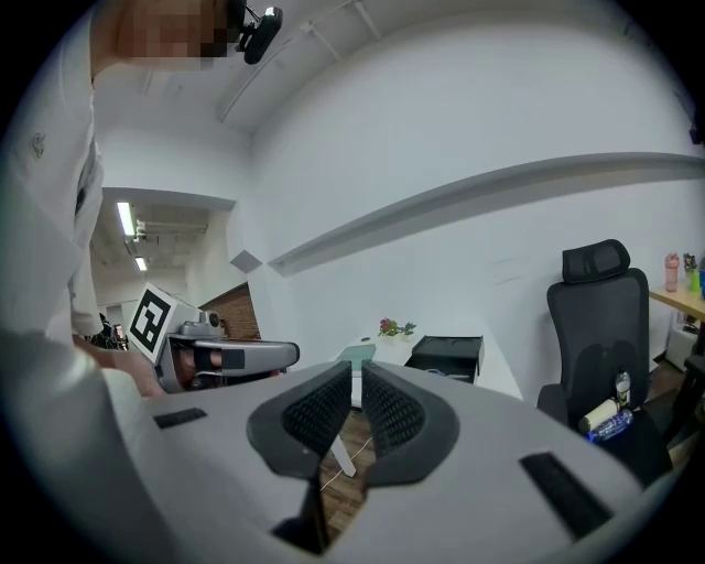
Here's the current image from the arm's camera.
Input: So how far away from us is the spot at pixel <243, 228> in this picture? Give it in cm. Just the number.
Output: 120.1
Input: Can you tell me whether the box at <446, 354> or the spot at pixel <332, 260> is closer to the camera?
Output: box at <446, 354>
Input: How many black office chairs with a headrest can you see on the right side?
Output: Just one
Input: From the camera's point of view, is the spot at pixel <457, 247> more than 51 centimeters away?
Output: Yep.
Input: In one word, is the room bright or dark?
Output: Bright
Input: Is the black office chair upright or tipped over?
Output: The black office chair is upright.
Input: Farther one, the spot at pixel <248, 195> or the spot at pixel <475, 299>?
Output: spot at pixel <248, 195>
